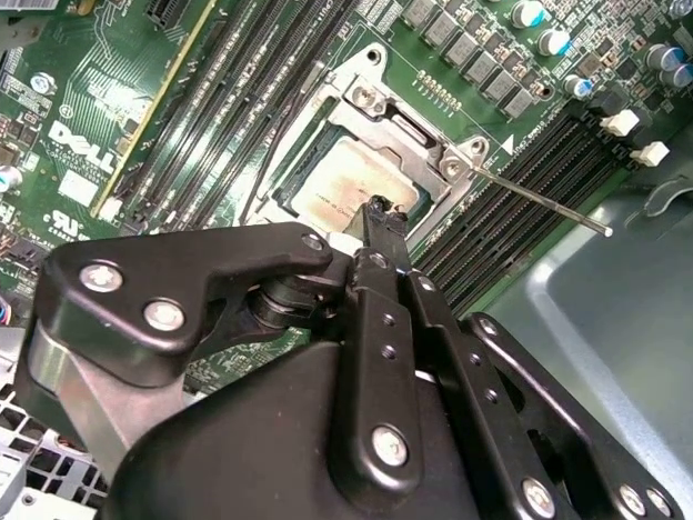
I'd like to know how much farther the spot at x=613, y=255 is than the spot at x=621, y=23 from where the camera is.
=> 2.4 cm
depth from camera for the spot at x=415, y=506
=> 6.5 cm
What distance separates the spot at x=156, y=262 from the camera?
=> 7.9 cm
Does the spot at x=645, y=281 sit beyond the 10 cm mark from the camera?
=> Yes
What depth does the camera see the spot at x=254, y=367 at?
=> 23.6 cm
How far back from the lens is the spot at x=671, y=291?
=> 15.6 cm
